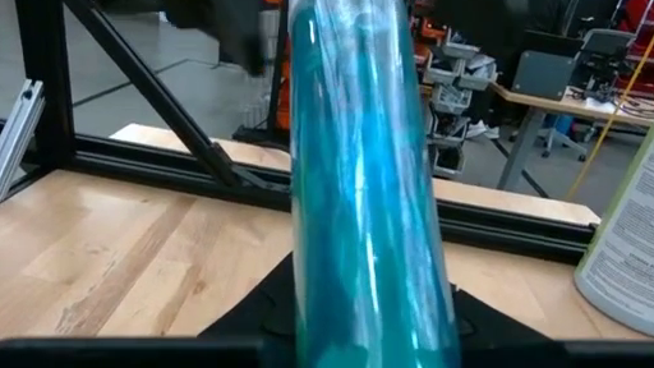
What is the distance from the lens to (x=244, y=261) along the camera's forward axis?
0.396 meters

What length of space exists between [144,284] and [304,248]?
32.5 cm

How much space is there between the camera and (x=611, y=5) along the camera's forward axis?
4.111 m

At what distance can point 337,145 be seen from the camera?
0.229ft

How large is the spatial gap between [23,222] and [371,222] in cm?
44.6

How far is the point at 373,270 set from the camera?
6.1 cm

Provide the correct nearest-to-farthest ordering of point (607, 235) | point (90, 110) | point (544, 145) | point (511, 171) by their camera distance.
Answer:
point (607, 235) < point (511, 171) < point (90, 110) < point (544, 145)

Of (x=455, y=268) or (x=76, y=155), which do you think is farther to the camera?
(x=76, y=155)

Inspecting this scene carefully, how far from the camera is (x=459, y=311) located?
0.068m

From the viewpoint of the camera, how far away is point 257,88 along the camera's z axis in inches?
106.82

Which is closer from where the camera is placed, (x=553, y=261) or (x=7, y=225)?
(x=7, y=225)

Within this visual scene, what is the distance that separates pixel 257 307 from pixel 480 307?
3.7cm

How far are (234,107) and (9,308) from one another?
9.377ft

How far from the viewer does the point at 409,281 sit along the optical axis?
61 millimetres

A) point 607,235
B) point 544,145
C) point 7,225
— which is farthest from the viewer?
point 544,145

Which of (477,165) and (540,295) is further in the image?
(477,165)

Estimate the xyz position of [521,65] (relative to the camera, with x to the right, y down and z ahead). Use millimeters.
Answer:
(866, -527, 1888)

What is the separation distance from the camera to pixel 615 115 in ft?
6.254

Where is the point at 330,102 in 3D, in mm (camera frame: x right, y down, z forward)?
(0, -14, 73)

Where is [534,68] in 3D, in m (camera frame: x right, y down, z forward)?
(0.922, -0.516, 1.889)

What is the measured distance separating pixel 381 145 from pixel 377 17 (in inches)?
1.10

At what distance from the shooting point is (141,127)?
0.637 metres

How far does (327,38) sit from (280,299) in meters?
0.048
